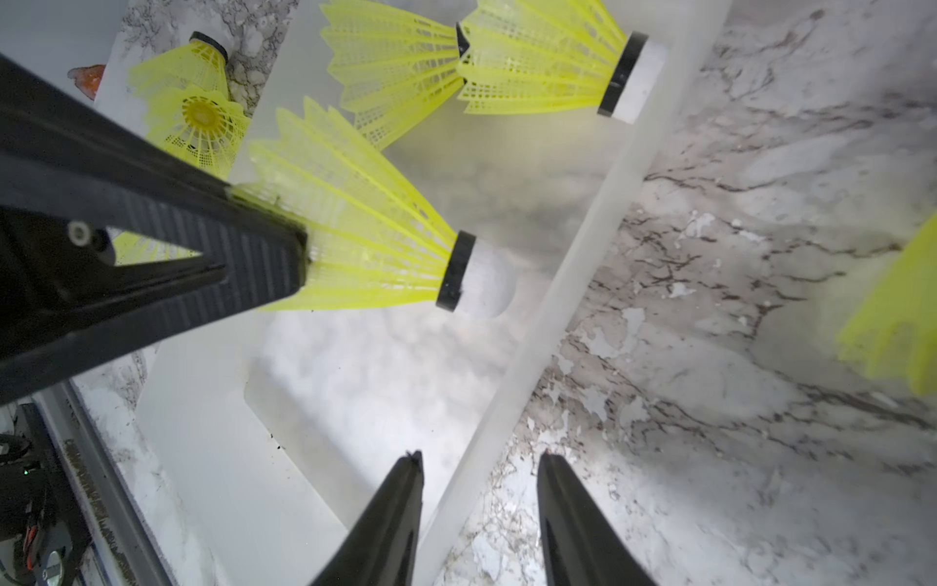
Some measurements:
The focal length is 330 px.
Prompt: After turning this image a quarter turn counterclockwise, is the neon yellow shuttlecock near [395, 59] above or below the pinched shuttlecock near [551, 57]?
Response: below

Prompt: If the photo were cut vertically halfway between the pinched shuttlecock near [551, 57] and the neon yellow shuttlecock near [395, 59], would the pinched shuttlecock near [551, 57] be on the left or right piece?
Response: right

